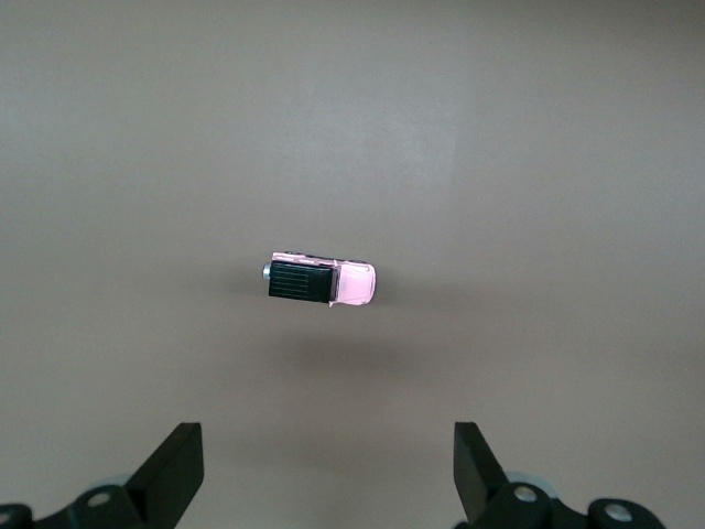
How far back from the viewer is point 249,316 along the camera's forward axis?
1.773ft

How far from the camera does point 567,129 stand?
49.6 cm

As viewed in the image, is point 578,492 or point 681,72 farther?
point 578,492

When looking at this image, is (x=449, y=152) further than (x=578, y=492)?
No

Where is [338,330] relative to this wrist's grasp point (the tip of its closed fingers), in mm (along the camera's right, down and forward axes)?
(-11, 15, 377)

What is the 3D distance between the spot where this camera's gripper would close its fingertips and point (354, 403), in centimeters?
40.8

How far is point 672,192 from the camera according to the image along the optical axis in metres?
0.505

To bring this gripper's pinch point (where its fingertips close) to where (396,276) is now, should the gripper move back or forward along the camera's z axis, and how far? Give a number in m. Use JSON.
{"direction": "forward", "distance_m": 0.365}

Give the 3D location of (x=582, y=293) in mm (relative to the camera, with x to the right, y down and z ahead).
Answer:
(281, 30, 527)

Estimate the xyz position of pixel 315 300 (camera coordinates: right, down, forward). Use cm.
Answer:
(-4.7, 3.6, 49.3)

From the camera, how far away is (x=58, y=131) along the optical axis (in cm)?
50.7

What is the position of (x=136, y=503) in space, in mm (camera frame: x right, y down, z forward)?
(-58, 62, 111)

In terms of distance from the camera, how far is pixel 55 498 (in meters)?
0.587

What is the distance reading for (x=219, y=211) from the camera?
1.704ft

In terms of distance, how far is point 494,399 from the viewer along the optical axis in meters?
0.551

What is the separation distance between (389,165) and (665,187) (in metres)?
0.331

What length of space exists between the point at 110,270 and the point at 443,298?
0.418 metres

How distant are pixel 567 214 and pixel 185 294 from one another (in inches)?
18.93

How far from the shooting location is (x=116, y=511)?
3.91 inches

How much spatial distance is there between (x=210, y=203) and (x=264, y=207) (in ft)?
0.217

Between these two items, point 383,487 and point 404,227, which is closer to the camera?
point 404,227

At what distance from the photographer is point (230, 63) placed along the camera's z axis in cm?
49.1

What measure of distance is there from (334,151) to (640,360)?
0.467 meters

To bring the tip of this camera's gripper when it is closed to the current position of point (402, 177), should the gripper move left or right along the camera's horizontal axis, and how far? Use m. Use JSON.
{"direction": "right", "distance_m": 0.066}

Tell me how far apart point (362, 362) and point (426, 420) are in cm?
11.6
